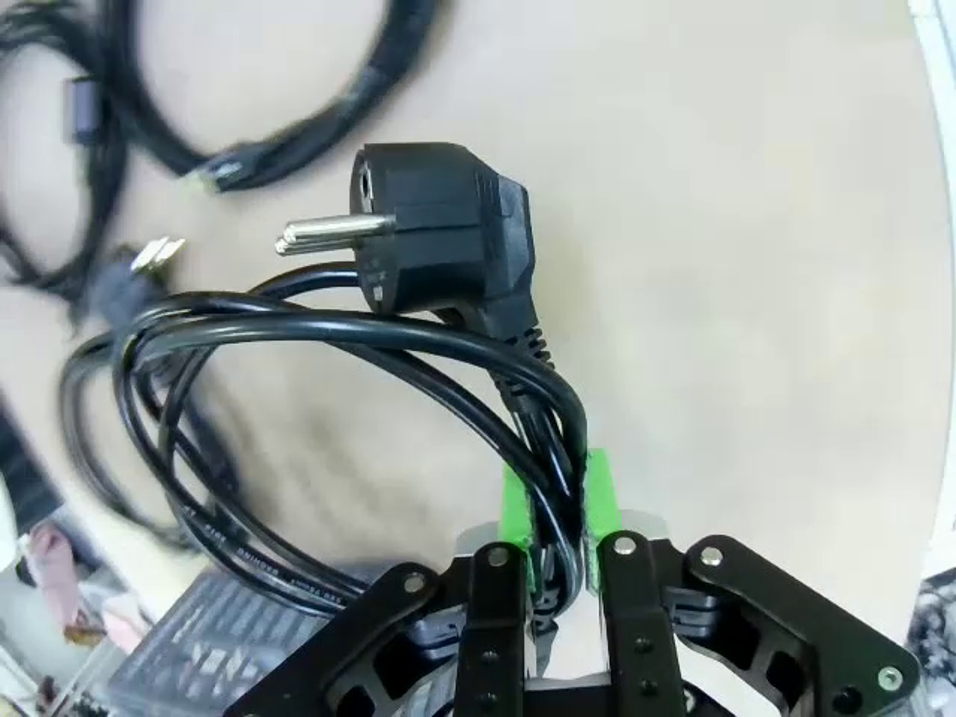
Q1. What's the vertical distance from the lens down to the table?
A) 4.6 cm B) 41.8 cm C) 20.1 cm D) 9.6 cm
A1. C

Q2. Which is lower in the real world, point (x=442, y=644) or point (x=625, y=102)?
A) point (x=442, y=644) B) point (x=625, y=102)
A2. B

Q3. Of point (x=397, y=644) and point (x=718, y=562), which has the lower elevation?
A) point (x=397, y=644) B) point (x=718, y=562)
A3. B

